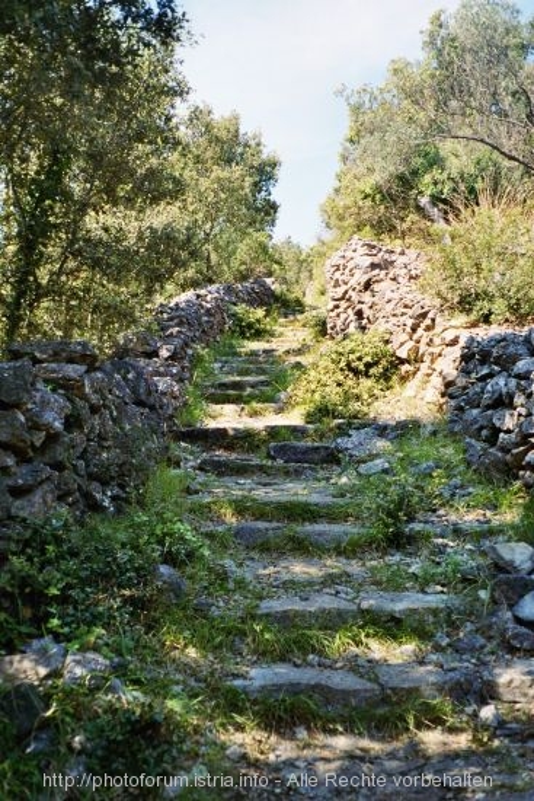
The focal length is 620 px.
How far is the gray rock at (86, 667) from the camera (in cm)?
289.5
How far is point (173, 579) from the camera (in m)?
3.886
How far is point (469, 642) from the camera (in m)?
3.609
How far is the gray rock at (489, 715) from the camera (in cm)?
308.9
